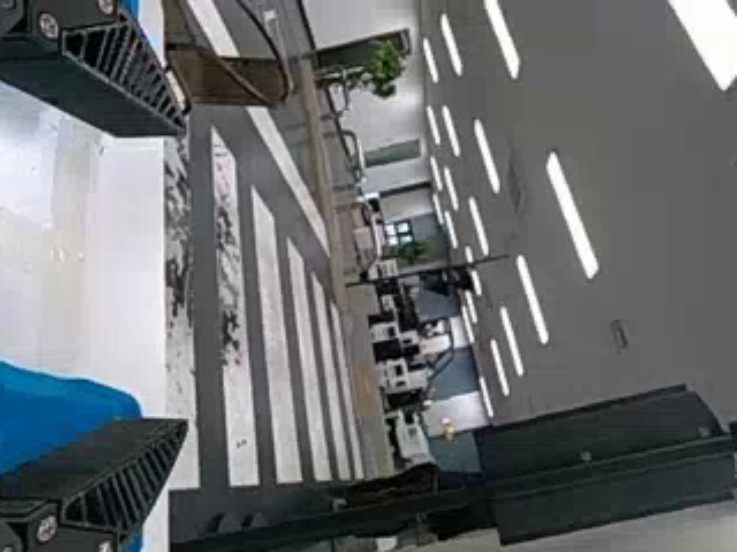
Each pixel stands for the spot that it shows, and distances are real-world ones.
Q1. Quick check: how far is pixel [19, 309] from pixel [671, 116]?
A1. 3.31 m

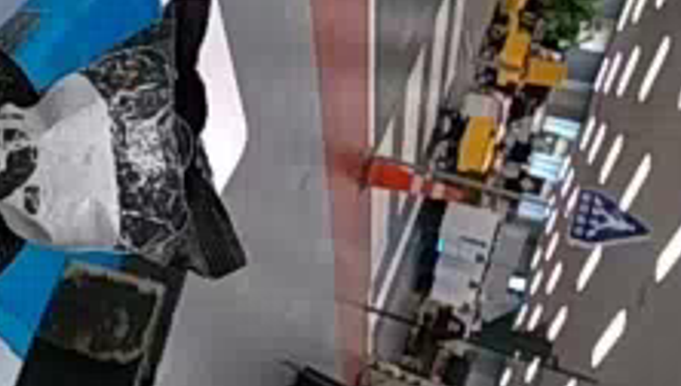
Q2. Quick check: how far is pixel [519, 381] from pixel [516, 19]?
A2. 5.01 m

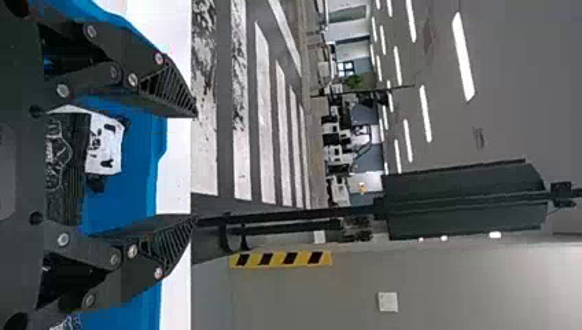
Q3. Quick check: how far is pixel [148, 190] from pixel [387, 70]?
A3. 8.13 m

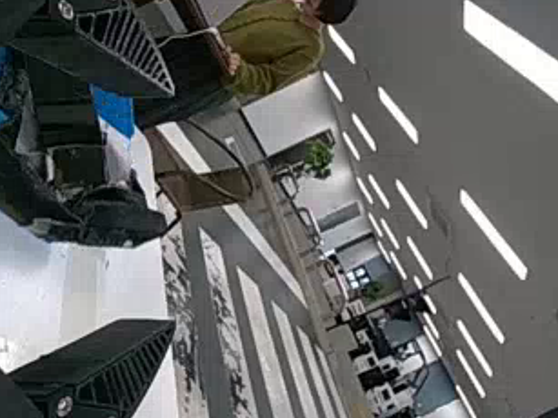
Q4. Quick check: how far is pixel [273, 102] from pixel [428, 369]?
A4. 7.41 m

